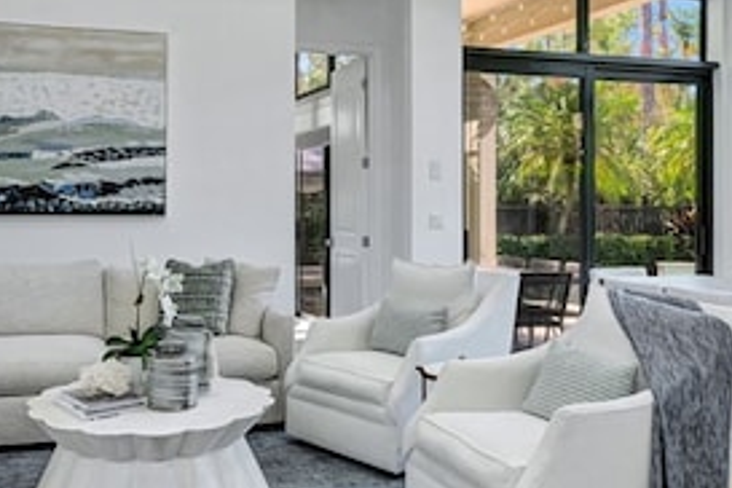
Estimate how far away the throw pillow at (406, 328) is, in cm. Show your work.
Edges: (370, 326), (448, 326)
True size ~ 38.9 cm
Size in the image = 448 - 370 = 78 px
Focal length ~ 860 px
Depth = focal length * true size / size in the image = 860 * 38.9 / 78 = 428.9 cm
